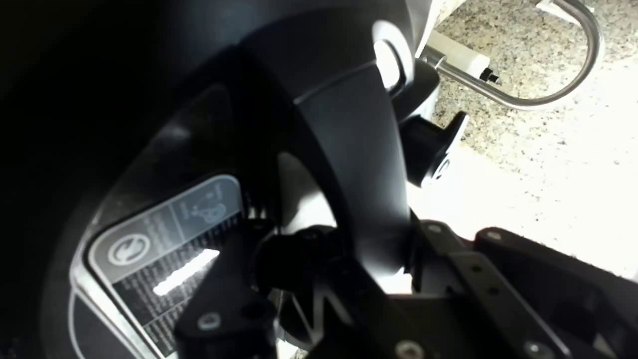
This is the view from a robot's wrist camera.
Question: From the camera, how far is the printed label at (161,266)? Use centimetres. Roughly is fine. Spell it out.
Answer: fourteen centimetres

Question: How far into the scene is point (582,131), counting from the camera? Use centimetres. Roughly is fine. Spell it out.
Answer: eighty-six centimetres

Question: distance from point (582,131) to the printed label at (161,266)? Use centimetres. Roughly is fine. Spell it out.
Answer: one hundred centimetres

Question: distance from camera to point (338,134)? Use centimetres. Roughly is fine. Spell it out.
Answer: twelve centimetres

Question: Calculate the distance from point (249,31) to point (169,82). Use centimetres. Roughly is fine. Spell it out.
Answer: three centimetres

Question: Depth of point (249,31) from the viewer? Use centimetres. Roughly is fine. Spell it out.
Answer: eleven centimetres

